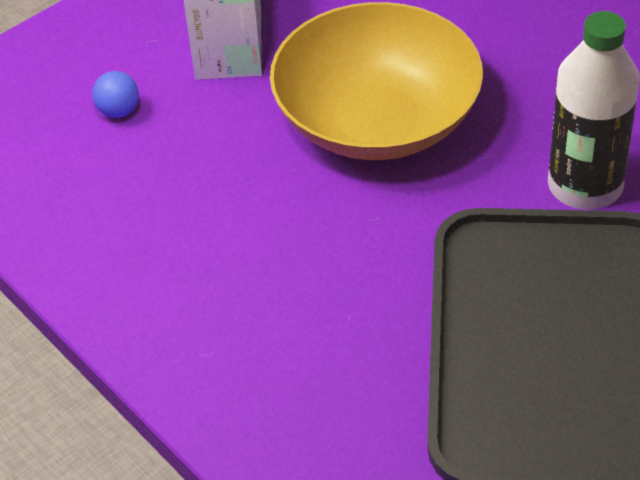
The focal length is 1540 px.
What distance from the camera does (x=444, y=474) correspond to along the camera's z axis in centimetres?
107.0

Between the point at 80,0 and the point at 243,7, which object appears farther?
the point at 80,0

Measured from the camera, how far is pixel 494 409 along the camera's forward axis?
43.68 inches

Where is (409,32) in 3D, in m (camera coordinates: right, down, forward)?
(0.078, -0.180, 1.337)

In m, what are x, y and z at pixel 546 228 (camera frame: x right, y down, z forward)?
(0.180, -0.009, 1.221)

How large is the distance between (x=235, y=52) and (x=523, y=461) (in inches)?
18.16

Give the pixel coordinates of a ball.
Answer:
[115, 94]

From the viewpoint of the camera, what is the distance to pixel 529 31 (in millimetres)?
1379

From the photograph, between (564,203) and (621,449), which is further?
(564,203)

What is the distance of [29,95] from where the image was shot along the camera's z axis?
4.443 feet

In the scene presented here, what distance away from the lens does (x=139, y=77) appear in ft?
4.472

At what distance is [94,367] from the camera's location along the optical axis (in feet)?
3.788

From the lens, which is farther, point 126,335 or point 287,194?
point 287,194

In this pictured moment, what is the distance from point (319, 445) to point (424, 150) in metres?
0.304

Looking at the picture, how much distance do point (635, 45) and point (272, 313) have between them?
429mm

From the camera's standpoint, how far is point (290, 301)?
1.188m

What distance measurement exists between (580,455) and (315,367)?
8.07 inches

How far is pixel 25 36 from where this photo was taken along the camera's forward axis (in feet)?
4.614
